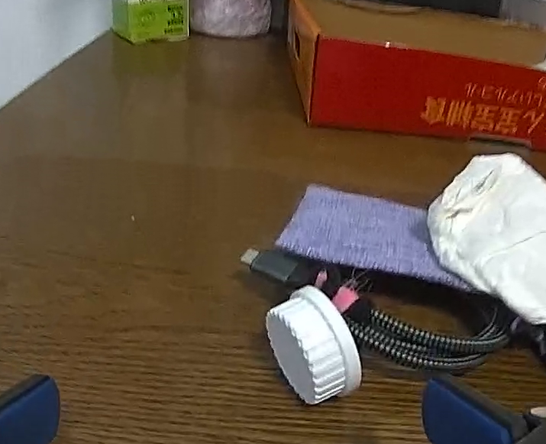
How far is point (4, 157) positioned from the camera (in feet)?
1.14

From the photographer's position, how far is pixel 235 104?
45.3cm

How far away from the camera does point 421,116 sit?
0.42 meters

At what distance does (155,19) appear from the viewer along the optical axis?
60.4 cm

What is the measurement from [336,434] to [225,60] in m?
0.45

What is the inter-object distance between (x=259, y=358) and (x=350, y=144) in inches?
8.86

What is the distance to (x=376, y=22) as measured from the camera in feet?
1.96

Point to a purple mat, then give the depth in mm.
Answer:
[360, 234], 274 mm

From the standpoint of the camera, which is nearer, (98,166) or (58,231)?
(58,231)

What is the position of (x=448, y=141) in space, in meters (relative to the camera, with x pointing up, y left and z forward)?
(0.063, -0.138, 0.430)

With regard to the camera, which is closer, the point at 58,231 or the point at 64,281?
the point at 64,281

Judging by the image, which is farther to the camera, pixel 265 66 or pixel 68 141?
pixel 265 66

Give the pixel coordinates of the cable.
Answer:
(428, 338)

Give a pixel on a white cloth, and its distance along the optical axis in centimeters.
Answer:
(520, 238), 23.4 centimeters

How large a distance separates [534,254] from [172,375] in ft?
0.52

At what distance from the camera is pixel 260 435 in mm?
186

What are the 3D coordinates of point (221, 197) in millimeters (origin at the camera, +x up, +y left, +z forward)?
(14, 29, 323)

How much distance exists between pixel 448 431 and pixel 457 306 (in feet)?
0.45

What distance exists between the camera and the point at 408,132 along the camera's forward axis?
42.8 cm

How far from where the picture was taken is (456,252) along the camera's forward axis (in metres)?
0.24
